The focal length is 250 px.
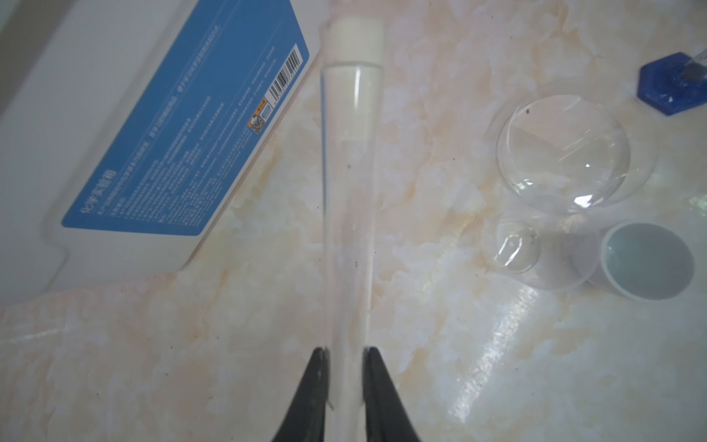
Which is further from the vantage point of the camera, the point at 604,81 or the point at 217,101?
the point at 604,81

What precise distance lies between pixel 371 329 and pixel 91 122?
203 millimetres

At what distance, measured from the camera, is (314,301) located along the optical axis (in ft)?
0.69

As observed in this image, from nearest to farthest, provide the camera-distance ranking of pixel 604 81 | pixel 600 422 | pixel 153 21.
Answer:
pixel 153 21, pixel 600 422, pixel 604 81

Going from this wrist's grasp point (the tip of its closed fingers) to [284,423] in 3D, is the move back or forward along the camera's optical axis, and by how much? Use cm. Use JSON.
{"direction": "back", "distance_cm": 3.3}

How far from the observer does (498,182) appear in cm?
19.4

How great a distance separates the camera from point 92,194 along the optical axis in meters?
0.13

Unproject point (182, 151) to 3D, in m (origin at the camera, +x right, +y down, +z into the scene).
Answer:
(-0.105, -0.042, 0.162)

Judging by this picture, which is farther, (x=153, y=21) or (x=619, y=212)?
(x=619, y=212)

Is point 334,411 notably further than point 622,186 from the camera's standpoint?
No

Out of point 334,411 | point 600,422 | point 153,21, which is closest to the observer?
point 334,411

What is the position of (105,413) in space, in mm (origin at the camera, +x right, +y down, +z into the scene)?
(-227, 172, 235)

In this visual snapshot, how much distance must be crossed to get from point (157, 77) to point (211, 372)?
0.713 ft

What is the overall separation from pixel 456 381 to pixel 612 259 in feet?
0.40

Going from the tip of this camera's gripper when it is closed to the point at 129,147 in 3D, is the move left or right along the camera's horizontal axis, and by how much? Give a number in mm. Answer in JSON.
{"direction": "left", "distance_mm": 114}

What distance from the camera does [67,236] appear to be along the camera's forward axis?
0.430 ft

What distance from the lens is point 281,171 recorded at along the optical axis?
23.2 centimetres

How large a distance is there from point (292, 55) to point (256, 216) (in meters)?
0.13

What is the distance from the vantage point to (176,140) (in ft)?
0.50

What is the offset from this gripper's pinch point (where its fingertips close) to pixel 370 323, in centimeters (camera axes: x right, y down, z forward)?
(2.2, 2.6, 10.4)

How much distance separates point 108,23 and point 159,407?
275mm

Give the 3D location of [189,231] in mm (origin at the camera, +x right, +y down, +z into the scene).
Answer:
(-130, 9, 210)

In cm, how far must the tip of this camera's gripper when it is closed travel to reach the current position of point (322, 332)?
12.0

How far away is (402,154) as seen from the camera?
0.695 feet

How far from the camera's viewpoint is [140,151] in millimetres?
139

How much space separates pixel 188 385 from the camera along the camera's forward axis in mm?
222

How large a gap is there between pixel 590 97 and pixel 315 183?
22.5cm
